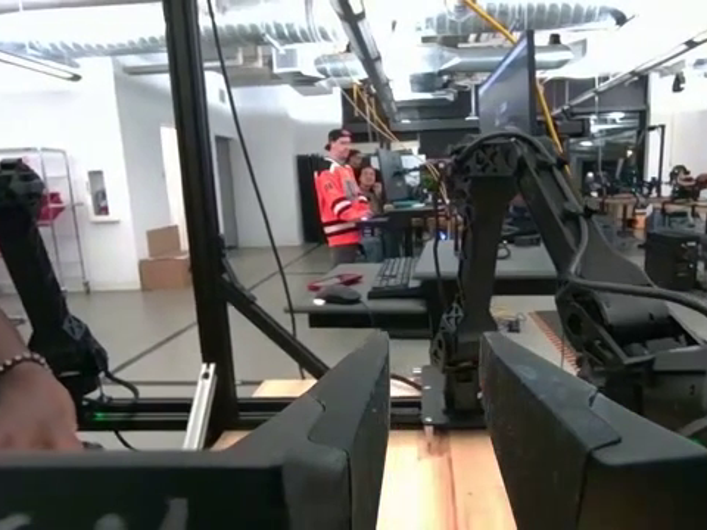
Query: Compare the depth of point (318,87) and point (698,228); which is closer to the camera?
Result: Point (698,228).
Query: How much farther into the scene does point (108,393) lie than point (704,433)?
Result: About 0.58 m.
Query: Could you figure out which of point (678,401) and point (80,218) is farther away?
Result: Point (80,218).
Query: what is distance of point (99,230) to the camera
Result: About 5.49 m.
